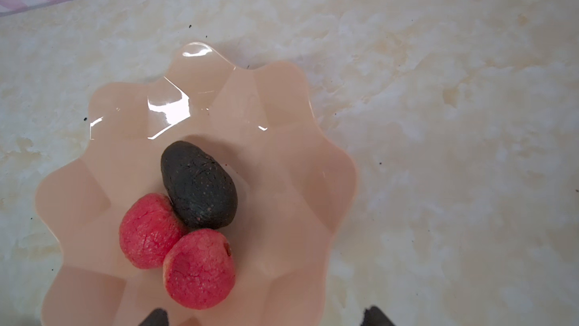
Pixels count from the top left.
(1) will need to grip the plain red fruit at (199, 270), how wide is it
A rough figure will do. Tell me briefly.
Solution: My estimate is 49mm.
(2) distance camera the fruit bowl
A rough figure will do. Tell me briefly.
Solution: Roughly 259mm.
